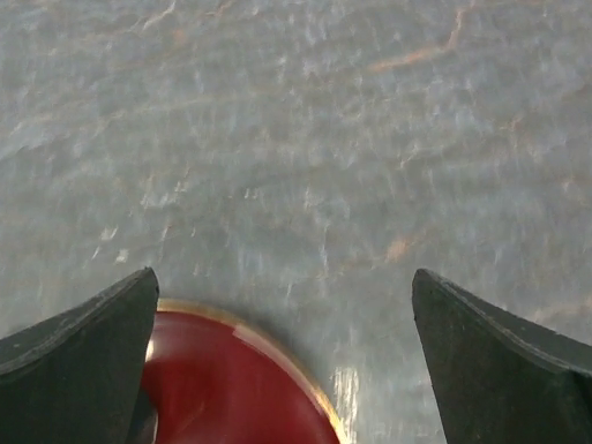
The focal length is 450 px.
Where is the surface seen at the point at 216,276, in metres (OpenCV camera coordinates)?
(-0.066, 0.045, 0.374)

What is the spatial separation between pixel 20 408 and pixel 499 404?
8.7 centimetres

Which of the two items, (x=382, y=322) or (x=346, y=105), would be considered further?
(x=346, y=105)

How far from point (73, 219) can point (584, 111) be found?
460mm

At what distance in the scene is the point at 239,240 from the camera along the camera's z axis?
0.38 m

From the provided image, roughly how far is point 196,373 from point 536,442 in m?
0.31

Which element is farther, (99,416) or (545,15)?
(545,15)

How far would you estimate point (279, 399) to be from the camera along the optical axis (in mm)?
346

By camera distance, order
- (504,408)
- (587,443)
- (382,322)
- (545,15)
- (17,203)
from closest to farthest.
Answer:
1. (587,443)
2. (504,408)
3. (382,322)
4. (17,203)
5. (545,15)

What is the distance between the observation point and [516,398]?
8.3 centimetres

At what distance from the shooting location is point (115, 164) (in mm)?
395

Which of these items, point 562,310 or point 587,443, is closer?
point 587,443

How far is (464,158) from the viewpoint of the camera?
15.46 inches

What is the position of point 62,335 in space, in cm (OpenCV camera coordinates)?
(-4.8, 2.3, 9.1)

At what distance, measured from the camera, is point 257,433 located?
13.37 inches

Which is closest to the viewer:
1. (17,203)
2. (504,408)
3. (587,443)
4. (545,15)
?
(587,443)

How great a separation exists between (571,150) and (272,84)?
270mm

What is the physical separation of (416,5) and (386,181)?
0.589ft

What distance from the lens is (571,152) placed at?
39.3cm

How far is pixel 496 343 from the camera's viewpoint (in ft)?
0.29

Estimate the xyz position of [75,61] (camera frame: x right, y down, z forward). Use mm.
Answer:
(-208, -151, 417)

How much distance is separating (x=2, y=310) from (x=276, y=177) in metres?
0.25

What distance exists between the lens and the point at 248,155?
39.5cm
